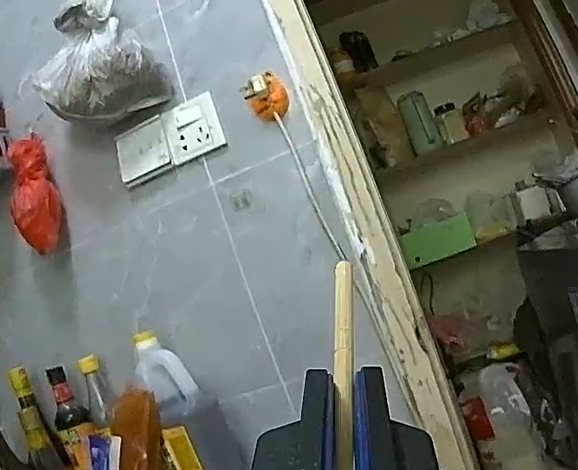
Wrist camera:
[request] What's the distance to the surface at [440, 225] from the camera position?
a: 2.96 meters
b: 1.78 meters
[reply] b
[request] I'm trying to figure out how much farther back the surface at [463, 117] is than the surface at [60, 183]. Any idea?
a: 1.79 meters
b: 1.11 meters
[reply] b
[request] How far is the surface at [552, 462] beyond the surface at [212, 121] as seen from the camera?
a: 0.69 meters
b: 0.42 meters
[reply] a
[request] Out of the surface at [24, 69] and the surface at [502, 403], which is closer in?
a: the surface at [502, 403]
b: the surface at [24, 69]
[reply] b
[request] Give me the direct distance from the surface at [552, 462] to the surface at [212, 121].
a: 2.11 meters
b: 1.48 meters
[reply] b
